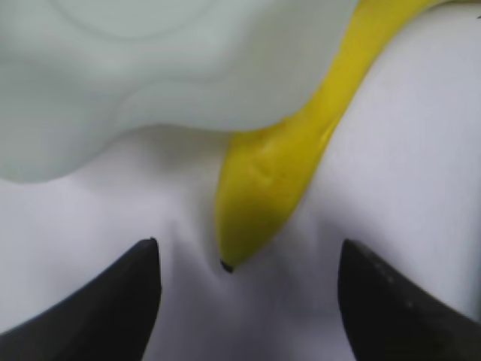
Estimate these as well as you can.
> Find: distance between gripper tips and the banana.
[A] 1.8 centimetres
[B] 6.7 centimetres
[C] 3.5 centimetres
[C]
